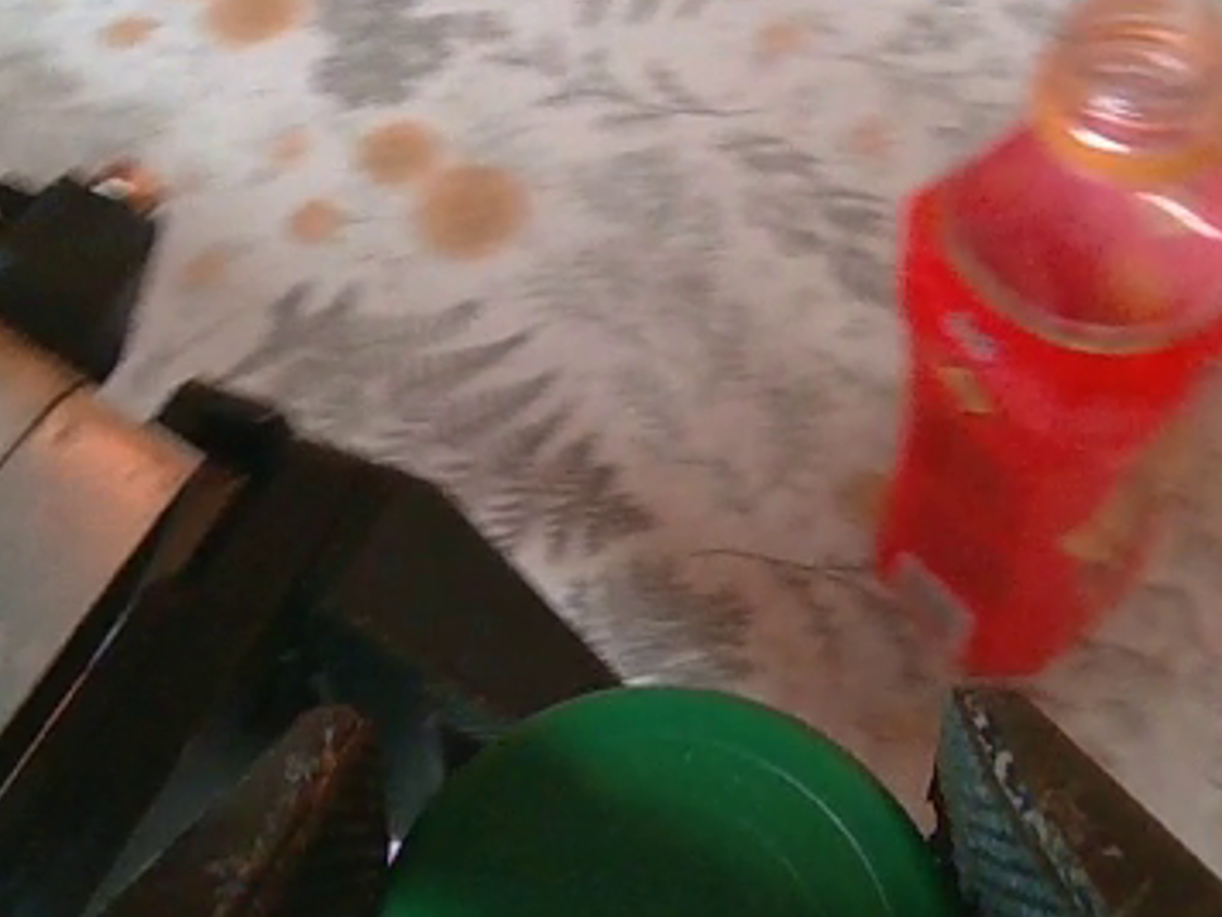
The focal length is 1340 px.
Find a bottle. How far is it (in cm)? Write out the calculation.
Location: (1089, 262)
Opposite edges: (907, 242), (1197, 391)
Apparent size = √((1197 − 907)² + (391 − 242)²) = 326 px
Real size ≈ 5.6 cm
Depth = focal length × real size / apparent size = 1340 × 5.6 / 326 = 23.0 cm
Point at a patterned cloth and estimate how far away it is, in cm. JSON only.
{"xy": [540, 12], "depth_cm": 51.8}
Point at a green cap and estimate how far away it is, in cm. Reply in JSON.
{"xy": [664, 915], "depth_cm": 8.0}
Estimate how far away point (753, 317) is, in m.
0.43
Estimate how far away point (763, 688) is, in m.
0.37
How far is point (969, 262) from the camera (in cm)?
23.3
